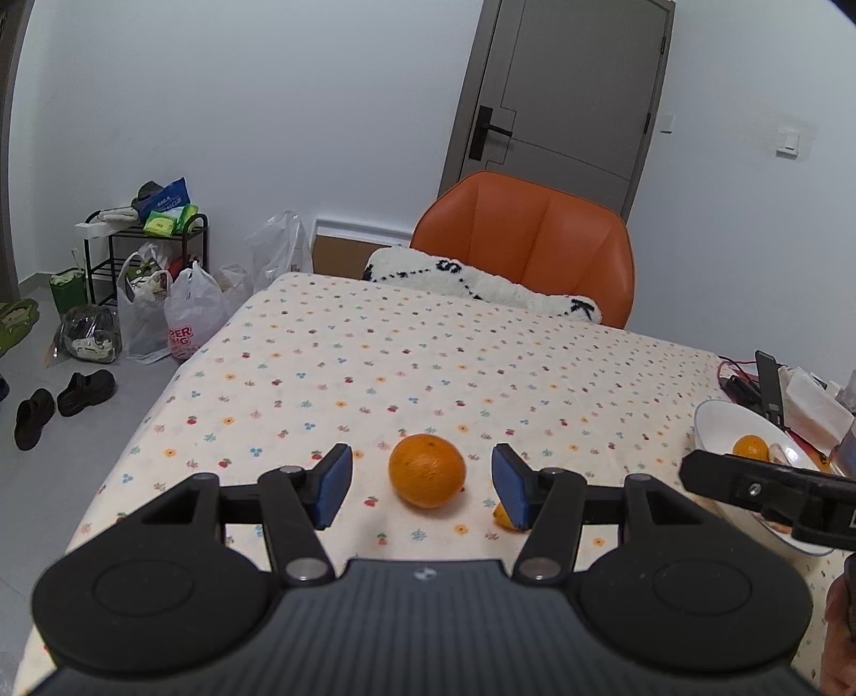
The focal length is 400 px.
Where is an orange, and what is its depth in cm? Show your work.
Pixel: (427, 470)
Opposite edges: (388, 471), (466, 471)
Size in the image = 466 - 388 = 78 px
Physical size: about 4.1 cm
Depth = focal length * physical size / size in the image = 400 * 4.1 / 78 = 21.0 cm
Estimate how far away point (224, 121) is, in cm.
131.0
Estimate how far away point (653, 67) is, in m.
1.227
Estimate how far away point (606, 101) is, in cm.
133.5
